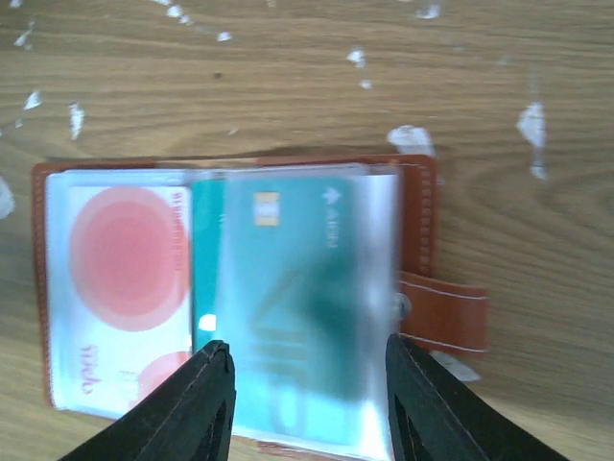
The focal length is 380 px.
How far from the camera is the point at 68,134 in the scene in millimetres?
155

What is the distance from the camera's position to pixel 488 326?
118mm

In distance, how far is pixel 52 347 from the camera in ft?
0.493

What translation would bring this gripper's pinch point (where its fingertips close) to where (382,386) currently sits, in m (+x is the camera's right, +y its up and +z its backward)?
(0.022, -0.014, -0.018)

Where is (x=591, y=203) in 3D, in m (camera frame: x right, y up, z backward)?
(0.083, 0.008, -0.109)

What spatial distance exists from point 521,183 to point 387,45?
6.1 centimetres

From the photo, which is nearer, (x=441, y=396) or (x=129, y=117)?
(x=441, y=396)

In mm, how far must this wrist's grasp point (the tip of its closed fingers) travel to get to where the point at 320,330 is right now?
22

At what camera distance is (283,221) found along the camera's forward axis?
0.119 meters

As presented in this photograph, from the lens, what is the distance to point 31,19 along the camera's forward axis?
0.514 feet

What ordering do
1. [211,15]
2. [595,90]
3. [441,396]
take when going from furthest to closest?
[211,15] → [595,90] → [441,396]

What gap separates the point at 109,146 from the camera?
150 mm

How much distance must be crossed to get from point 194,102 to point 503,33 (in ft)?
0.347

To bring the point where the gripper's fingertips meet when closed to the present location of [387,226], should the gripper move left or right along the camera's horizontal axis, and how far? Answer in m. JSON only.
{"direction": "right", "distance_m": 0.023}

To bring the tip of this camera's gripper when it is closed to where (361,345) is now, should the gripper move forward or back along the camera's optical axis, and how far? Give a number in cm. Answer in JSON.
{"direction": "forward", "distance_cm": 2.0}

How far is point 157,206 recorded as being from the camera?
135 millimetres

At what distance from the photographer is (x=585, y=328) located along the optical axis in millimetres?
111

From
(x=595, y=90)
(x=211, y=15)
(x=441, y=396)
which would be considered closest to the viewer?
(x=441, y=396)

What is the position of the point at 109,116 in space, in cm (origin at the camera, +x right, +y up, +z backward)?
(-8.0, 4.6, -14.9)

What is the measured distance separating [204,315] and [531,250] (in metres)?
0.108

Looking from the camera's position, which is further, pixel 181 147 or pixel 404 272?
pixel 181 147

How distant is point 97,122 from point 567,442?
0.660ft

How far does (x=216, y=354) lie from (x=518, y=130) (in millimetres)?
107

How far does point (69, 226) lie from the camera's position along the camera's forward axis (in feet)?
0.474

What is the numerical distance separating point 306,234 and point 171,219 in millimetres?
51

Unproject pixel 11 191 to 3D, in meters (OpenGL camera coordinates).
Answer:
(-0.131, 0.018, -0.164)
